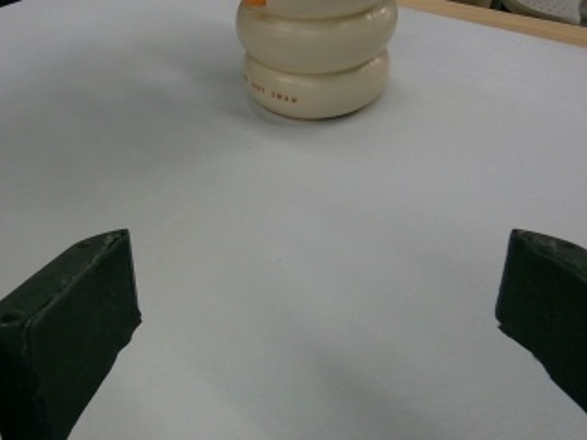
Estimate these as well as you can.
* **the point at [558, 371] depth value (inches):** 3.1
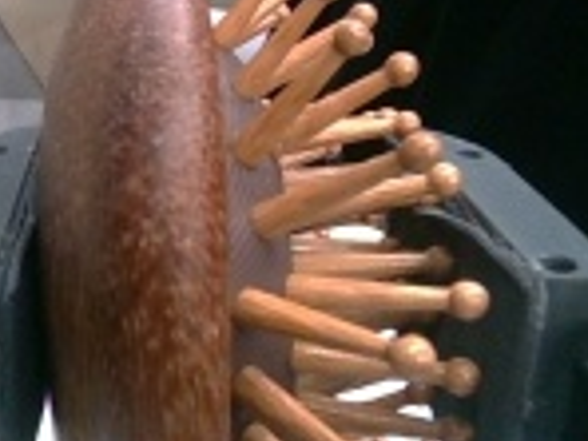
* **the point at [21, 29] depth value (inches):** 71.8
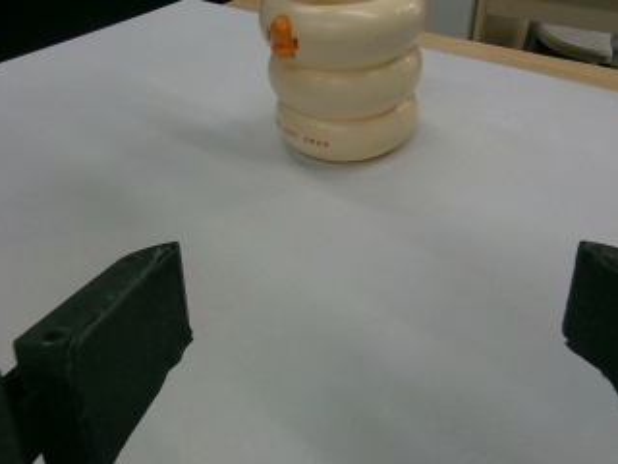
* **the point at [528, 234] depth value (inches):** 8.9
